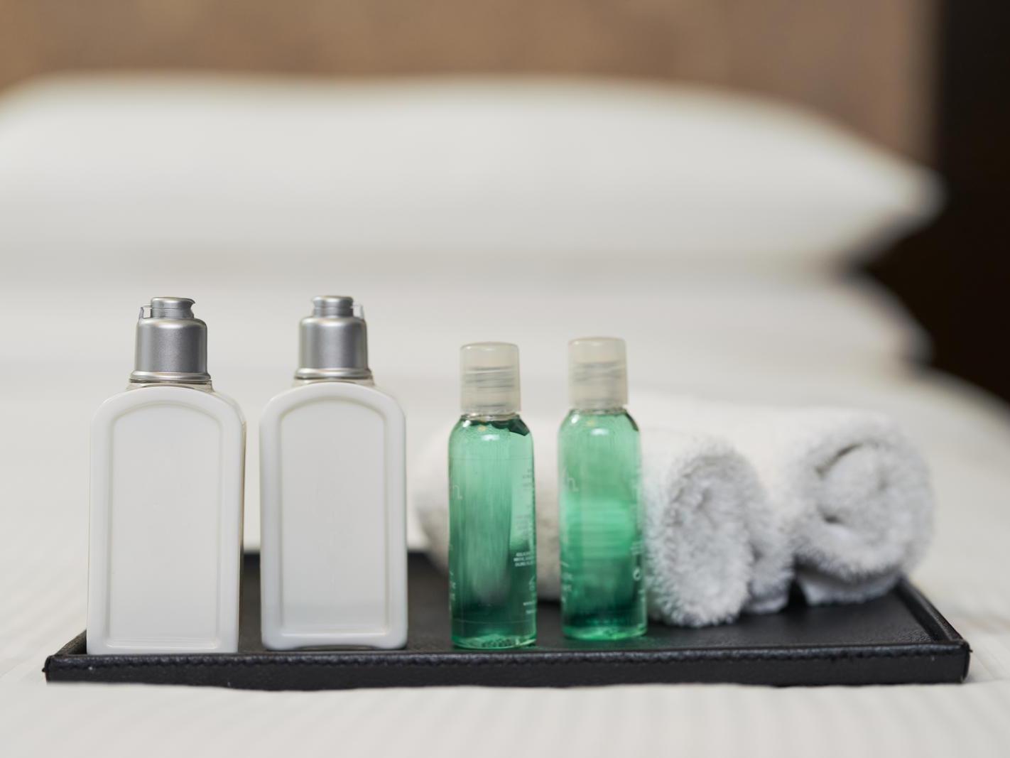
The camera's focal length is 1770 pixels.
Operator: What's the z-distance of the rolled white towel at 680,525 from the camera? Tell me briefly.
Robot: The depth of the rolled white towel at 680,525 is 64.1 cm.
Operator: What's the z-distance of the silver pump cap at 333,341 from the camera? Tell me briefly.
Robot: The depth of the silver pump cap at 333,341 is 59.8 cm.
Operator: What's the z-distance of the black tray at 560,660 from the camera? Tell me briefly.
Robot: The depth of the black tray at 560,660 is 57.1 cm.
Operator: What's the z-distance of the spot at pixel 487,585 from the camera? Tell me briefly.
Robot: The depth of the spot at pixel 487,585 is 60.1 cm.
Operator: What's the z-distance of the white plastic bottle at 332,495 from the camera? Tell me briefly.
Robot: The depth of the white plastic bottle at 332,495 is 59.6 cm.
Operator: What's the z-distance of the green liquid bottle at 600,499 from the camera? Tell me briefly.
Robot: The depth of the green liquid bottle at 600,499 is 62.0 cm.
